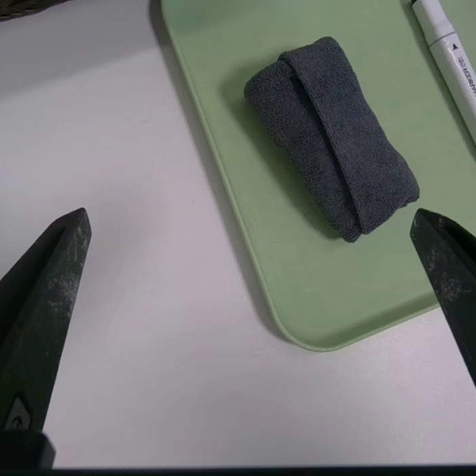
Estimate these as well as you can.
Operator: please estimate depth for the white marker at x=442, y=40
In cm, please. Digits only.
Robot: 29
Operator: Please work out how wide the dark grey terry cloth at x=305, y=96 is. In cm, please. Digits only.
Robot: 6
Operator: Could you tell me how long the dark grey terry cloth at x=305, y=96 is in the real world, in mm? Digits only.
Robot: 114
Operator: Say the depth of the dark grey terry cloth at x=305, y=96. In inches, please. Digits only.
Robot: 10
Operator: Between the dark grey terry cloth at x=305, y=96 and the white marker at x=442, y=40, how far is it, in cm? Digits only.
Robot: 12
